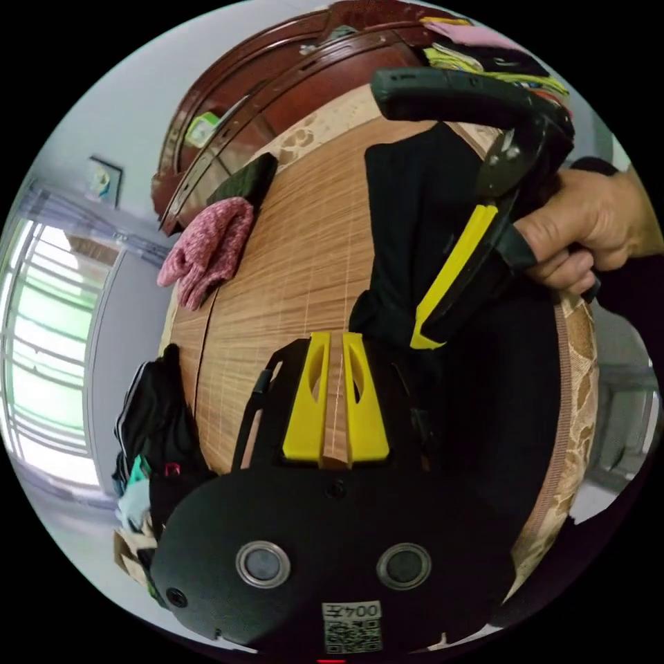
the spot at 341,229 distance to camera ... 12 inches
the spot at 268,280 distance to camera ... 16 inches
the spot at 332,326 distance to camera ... 11 inches
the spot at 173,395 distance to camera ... 21 inches
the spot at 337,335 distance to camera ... 11 inches
